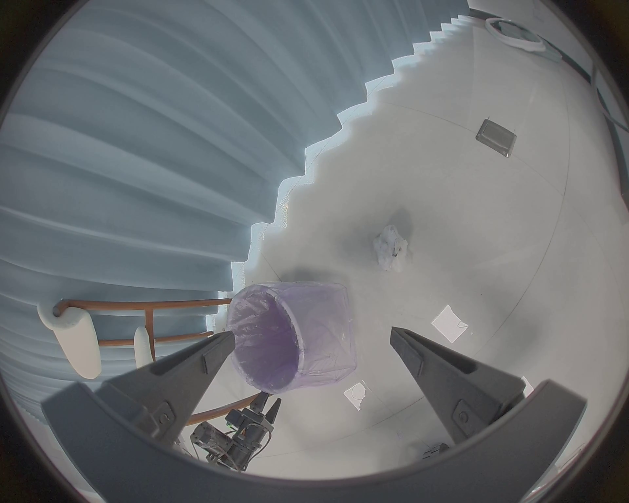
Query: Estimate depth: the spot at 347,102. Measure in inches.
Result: 20.7 inches
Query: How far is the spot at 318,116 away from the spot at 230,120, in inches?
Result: 11.9 inches
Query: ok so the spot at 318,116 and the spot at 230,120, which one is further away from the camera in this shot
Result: the spot at 318,116
